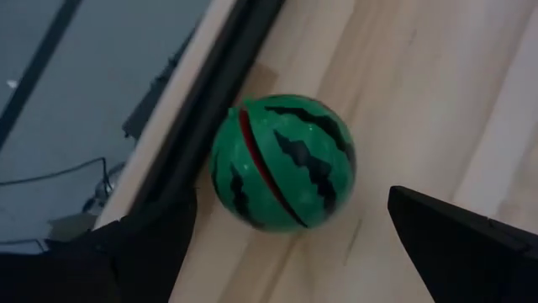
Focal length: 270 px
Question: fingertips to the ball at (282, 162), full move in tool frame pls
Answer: 0.2 inches to the left, 0.8 inches up, 0.3 inches back

